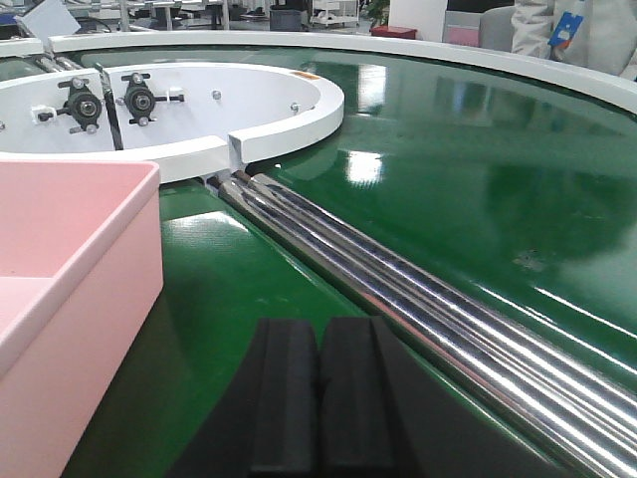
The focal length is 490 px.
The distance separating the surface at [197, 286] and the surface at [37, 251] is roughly 12.2 centimeters.
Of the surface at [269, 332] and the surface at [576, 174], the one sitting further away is the surface at [576, 174].
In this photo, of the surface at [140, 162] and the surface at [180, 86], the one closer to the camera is the surface at [140, 162].
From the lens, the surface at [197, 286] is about 39.3 centimeters away.
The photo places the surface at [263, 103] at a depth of 102.5 centimeters.
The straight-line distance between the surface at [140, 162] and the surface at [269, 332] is 27.8 centimeters.
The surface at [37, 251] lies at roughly 37.7 centimeters from the camera.
